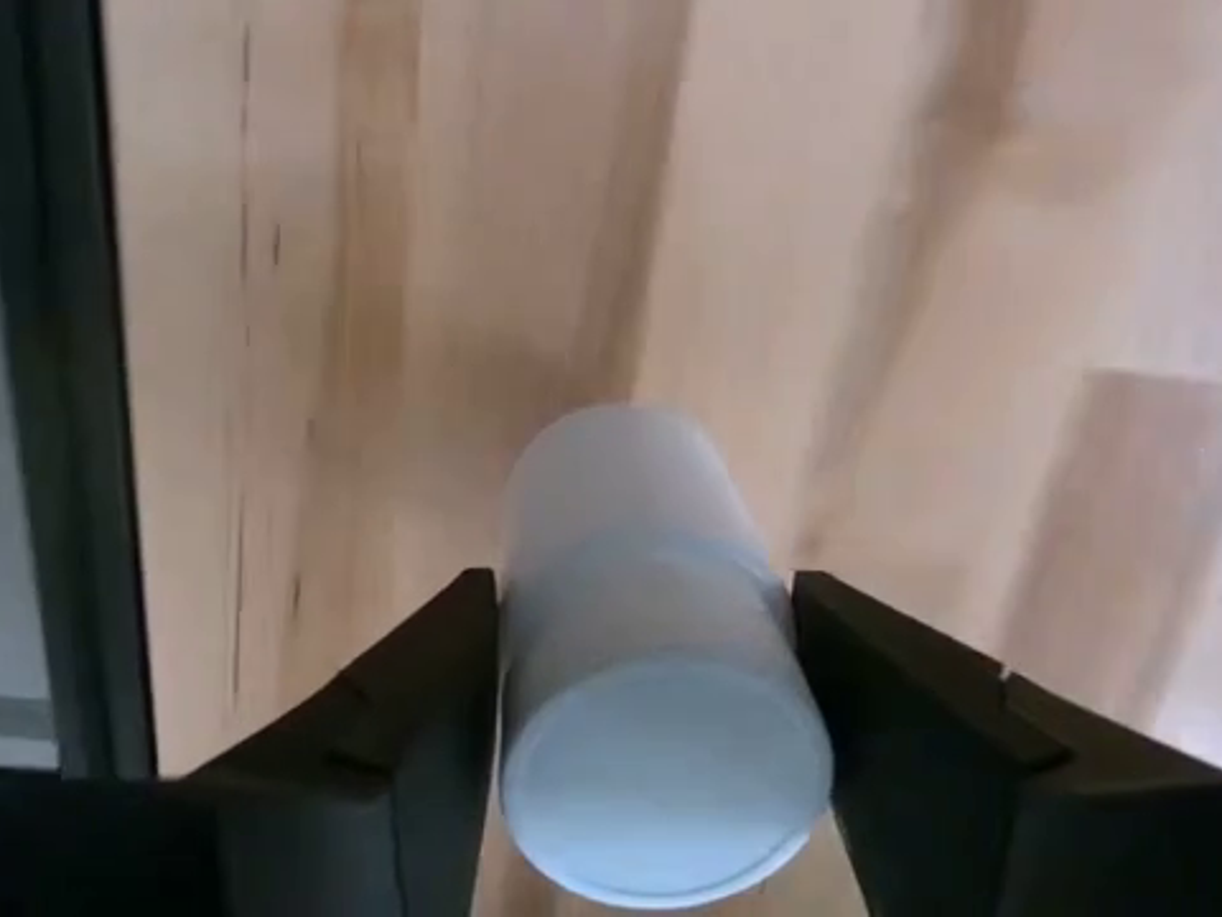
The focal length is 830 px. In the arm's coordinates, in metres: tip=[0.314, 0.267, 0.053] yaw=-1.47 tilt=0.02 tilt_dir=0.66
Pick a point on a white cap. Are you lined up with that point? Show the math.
White cap: pixel (655, 767)
Where the gripper would land: (660, 600)
Error right in the picture ≈ -0.003 m
Error up in the picture ≈ 0.000 m
Picture right, in the arm's axes = (cos(yaw), sin(yaw)) = (cos(-1.47), sin(-1.47)) = (0.101, -0.995)
Picture up, in the arm's axes = (-sin(yaw), cos(yaw)) = (0.995, 0.101)
Move = error right × picture right + error up × picture up = -0.003 × (0.101, -0.995) + 0.000 × (0.995, 0.101) = (0.000, 0.003) m
Goal = tip + move = (0.314, 0.267) + (0.000, 0.003) = (0.314, 0.270) m
Length of the move = √(0.000² + 0.003²) = 0.003 m
Lined up (within 0.02 m)? 0.003 < 0.02, so yes
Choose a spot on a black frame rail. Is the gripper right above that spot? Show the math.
Black frame rail: pixel (59, 383)
Where the gripper would land: (660, 600)
Error right in the picture ≈ -0.109 m
Error up in the picture ≈ 0.016 m
Picture right, in the arm's axes = (cos(yaw), sin(yaw)) = (cos(-1.47), sin(-1.47)) = (0.101, -0.995)
Picture up, in the arm's axes = (-sin(yaw), cos(yaw)) = (0.995, 0.101)
Move = error right × picture right + error up × picture up = -0.109 × (0.101, -0.995) + 0.016 × (0.995, 0.101) = (0.005, 0.110) m
Goal = tip + move = (0.314, 0.267) + (0.005, 0.110) = (0.319, 0.377) m
Length of the move = √(0.005² + 0.110²) = 0.110 m
Lined up (within 0.02 m)? 0.110 ≥ 0.02, so no
